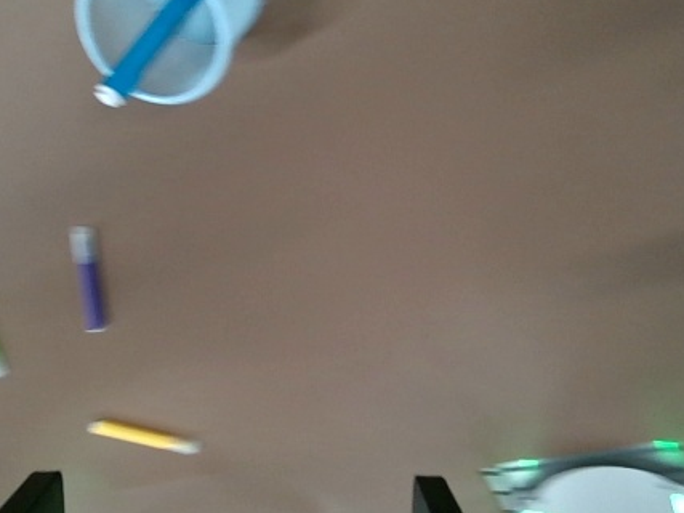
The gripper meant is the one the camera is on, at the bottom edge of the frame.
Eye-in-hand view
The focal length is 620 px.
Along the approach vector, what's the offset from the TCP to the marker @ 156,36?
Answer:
0.235 m
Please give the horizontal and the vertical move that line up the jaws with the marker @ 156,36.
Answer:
0.066 m to the left; 0.173 m up
